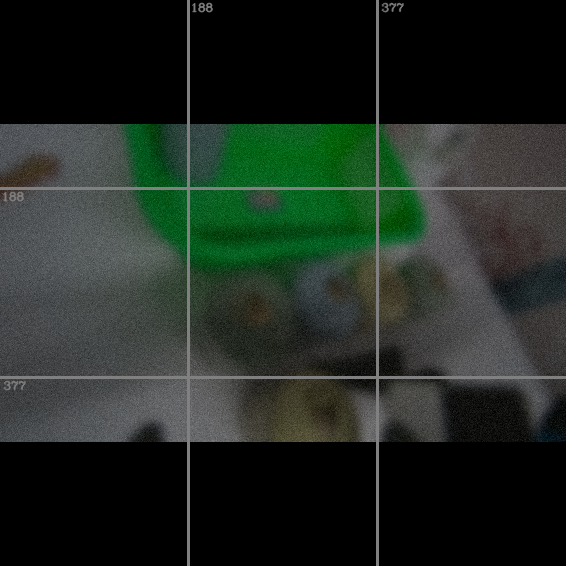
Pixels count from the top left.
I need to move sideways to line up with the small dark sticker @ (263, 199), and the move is 15 millimeters left.
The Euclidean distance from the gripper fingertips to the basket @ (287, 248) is 151 millimeters.
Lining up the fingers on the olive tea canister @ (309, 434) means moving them 25 millimeters right and 68 millimeters down.
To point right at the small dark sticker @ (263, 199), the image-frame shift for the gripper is up.
